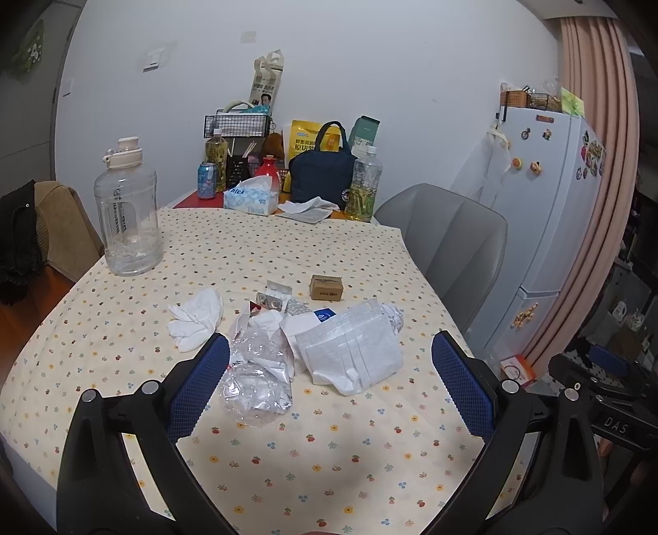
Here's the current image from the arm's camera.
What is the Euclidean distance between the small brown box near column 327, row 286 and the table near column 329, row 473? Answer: 26.1 cm
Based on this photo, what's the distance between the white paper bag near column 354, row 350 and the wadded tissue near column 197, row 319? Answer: 19.5 cm
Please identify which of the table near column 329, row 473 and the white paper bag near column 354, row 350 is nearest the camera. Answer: The table
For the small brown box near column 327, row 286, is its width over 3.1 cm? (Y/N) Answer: Y
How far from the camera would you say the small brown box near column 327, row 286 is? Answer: 37.9 cm
